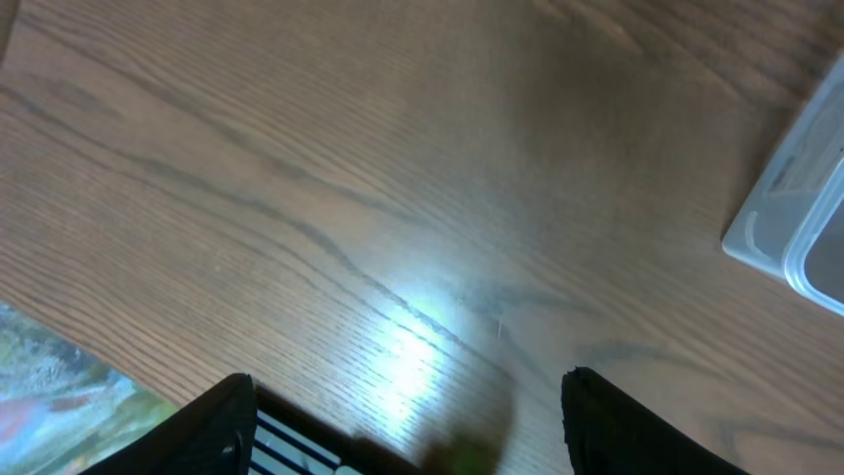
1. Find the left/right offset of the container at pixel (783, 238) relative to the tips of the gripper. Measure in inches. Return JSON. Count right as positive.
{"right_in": 7.7}
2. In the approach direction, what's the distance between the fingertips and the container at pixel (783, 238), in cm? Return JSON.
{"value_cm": 13.7}
